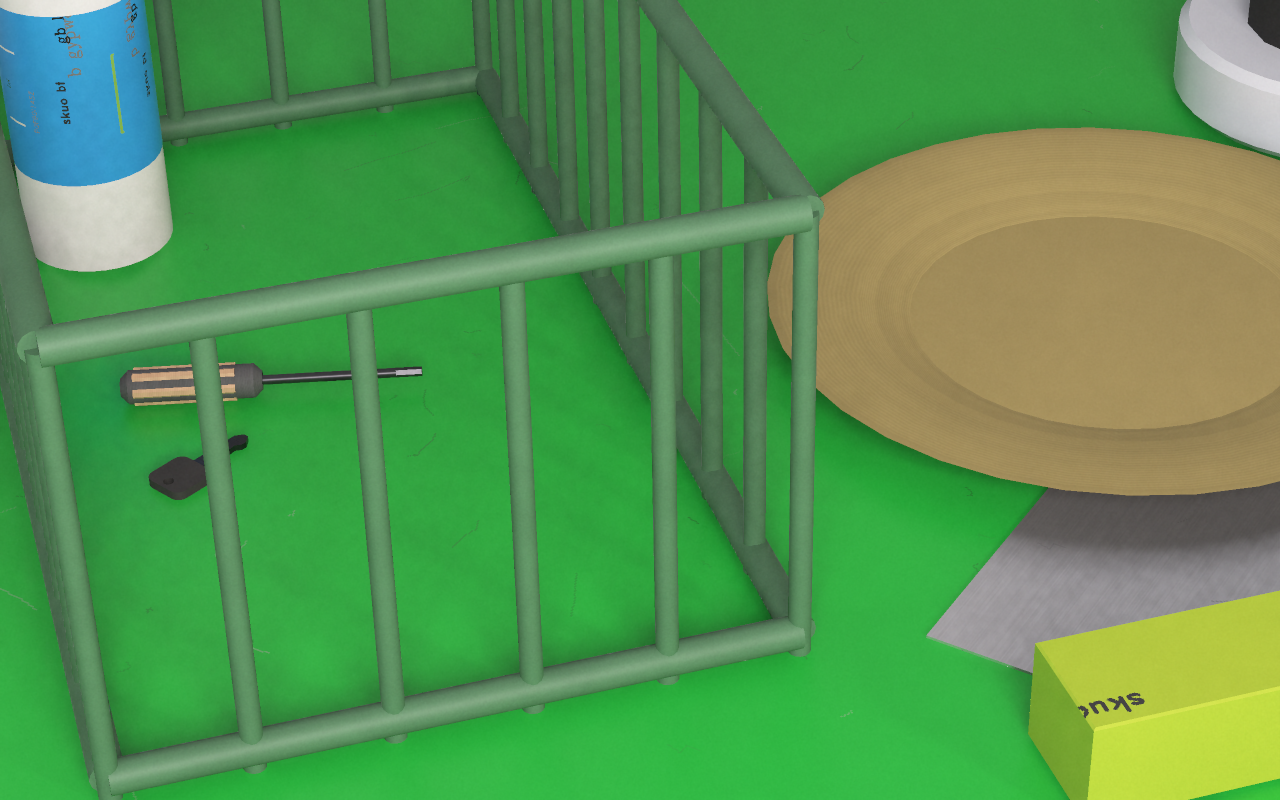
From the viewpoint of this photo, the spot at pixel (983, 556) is 39.4 inches away.
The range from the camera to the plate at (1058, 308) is 44.2 inches.
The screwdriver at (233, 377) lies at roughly 42.5 inches from the camera.
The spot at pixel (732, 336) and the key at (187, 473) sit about 8.7 inches from each other.
